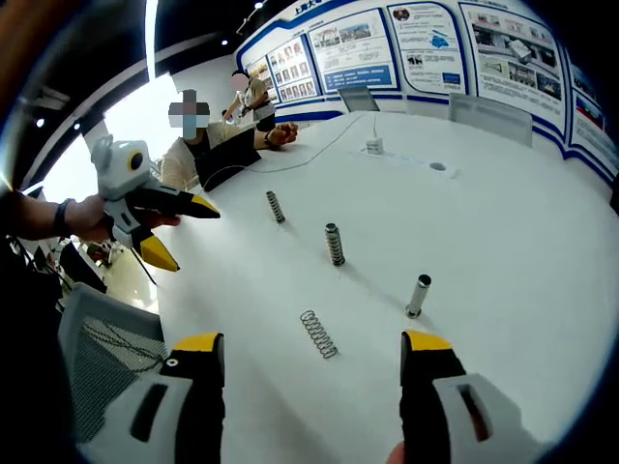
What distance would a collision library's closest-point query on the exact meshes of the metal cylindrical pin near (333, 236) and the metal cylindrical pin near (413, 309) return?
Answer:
Roughly 94 mm.
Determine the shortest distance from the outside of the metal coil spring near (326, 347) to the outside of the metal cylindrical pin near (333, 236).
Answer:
Roughly 67 mm.
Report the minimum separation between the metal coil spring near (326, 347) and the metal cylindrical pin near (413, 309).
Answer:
Roughly 75 mm.
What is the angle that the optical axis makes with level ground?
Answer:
Roughly 39°.
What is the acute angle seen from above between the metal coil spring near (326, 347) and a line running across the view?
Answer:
Roughly 64°.
